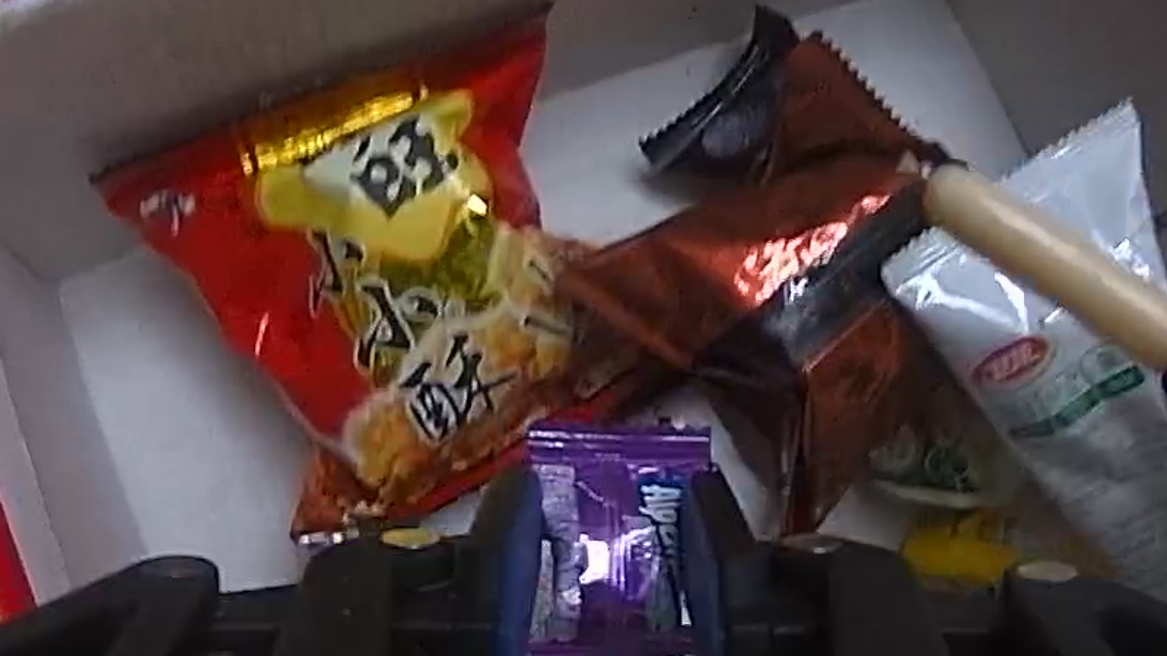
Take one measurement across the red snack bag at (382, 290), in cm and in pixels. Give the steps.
Actual size ≈ 8.7 cm
Opposite edges: (315, 93), (453, 494)
Apparent size = sqrt((453 - 315)^2 + (494 - 93)^2) = 424 px
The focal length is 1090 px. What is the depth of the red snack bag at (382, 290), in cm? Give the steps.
Depth = focal length * actual size / apparent size = 1090 * 8.7 / 424 = 22.4 cm
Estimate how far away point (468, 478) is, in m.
0.220
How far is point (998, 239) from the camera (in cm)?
17.3
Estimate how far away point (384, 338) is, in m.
0.205
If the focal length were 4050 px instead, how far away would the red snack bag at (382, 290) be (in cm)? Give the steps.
Depth = focal length * actual size / apparent size = 4050 * 8.7 / 424 = 83.1 cm
